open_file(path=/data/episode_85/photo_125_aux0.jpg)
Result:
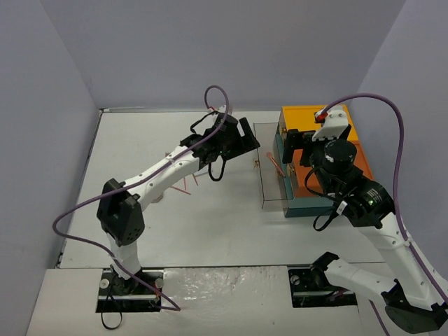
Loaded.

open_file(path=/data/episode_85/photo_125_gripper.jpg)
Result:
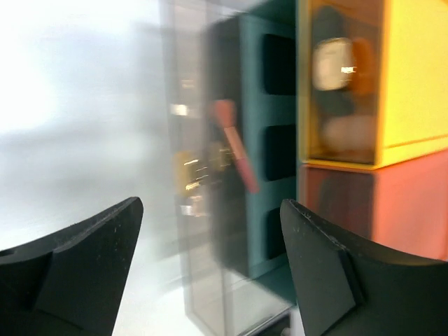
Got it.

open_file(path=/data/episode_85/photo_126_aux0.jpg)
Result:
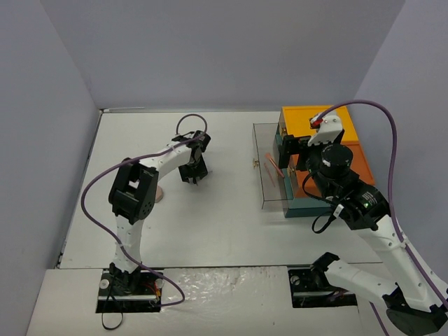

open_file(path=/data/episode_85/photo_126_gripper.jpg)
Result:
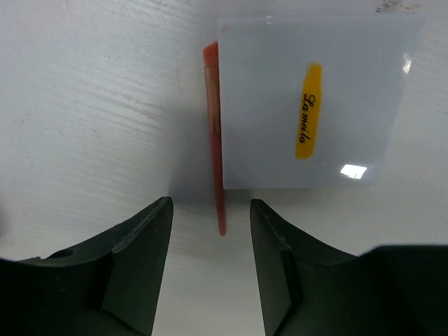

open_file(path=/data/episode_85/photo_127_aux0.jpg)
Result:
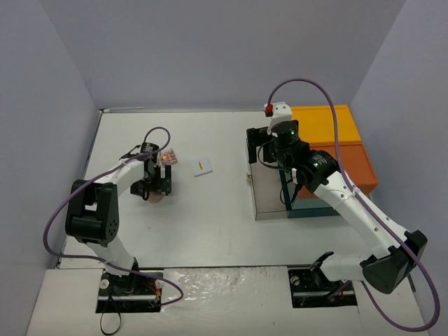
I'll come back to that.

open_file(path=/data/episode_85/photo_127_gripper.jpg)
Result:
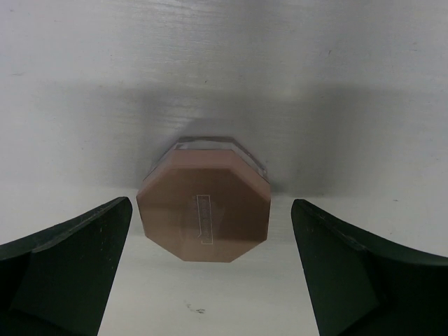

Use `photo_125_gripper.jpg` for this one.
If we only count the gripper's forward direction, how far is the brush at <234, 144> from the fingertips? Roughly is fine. 13 cm
